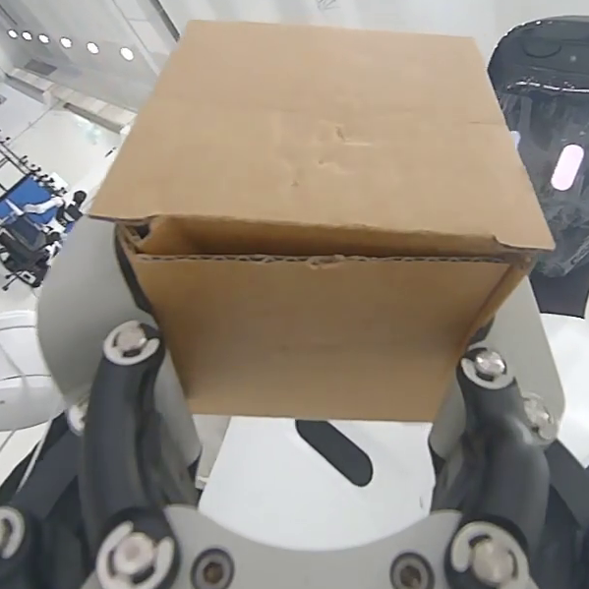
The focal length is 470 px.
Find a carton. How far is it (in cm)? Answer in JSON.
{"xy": [317, 212], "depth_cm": 8.8}
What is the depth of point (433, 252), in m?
0.089
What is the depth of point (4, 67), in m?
6.991
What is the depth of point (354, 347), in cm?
11.1
